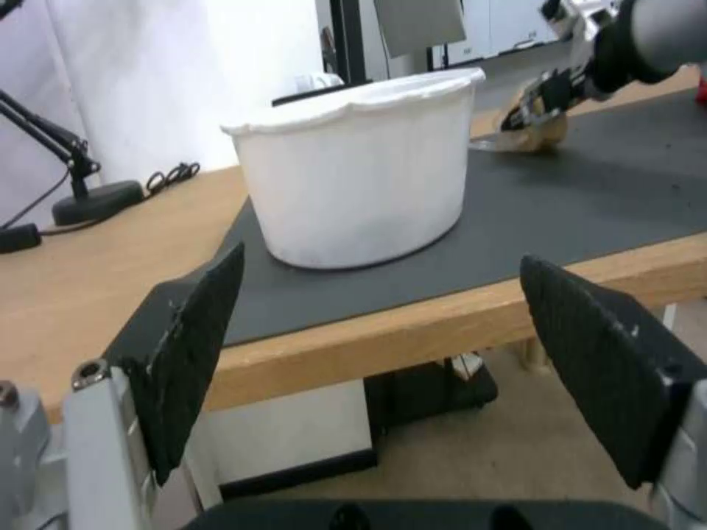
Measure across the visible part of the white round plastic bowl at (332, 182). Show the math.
True size ≈ 18.6 cm
Endpoints: (252, 201), (466, 151)
Apparent size = √((466 - 252)² + (201 - 151)²) = 220 px
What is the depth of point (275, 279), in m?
0.323
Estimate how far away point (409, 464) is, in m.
1.107
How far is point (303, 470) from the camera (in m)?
1.115
